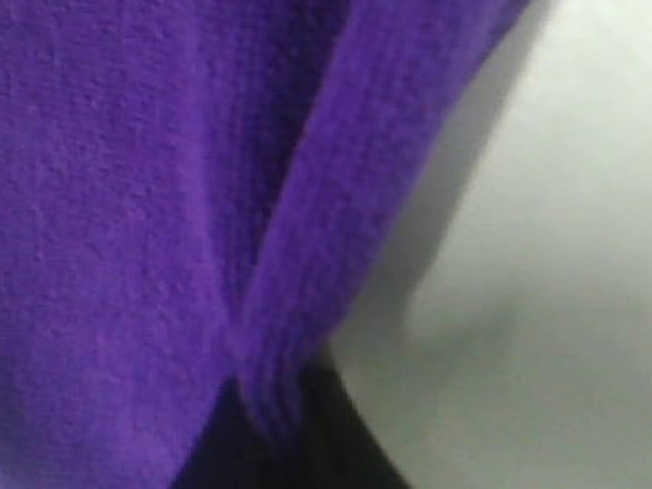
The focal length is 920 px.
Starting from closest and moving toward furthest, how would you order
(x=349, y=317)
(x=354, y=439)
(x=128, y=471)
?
(x=354, y=439) < (x=349, y=317) < (x=128, y=471)

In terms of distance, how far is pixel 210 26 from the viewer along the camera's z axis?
111 millimetres

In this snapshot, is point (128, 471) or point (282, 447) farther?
point (128, 471)

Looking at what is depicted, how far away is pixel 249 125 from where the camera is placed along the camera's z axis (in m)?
0.113

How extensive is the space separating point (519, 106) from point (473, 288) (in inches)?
0.91

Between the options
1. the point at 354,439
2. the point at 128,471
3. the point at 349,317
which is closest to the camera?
the point at 354,439

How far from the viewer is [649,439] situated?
0.366ft

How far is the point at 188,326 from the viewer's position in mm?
130

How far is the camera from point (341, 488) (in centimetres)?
9.0

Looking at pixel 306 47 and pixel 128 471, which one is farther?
pixel 128 471

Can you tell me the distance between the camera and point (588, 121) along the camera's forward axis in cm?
10.0

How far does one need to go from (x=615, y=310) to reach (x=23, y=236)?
3.29 inches

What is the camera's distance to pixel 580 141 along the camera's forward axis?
0.101m

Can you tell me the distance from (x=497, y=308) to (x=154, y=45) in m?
0.054

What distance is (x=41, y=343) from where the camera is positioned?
14.3cm

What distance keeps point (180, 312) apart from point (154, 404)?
17 millimetres

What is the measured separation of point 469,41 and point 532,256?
2.6 centimetres

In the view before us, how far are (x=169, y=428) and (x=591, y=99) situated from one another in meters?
0.077

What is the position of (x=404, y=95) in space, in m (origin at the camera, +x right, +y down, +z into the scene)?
(0.009, -0.017, 0.103)

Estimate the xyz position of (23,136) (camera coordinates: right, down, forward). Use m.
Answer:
(-0.043, -0.015, 0.130)

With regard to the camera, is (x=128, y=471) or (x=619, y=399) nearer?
(x=619, y=399)

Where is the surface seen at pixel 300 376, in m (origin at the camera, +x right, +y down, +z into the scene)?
(-0.003, 0.016, 0.115)

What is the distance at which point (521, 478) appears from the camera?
121mm
